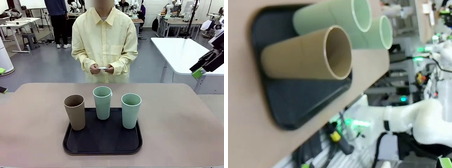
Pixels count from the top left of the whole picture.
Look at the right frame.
Depth to pixel 318,93, please. Use inches.
22
For this image, determine the depth of the tray seen at 295,102. Use inches.
19
Please estimate how far the tray seen at 295,102 lies from pixel 425,56. Use inches.
82
Need depth of pixel 392,80 from the camera. Use inches.
106
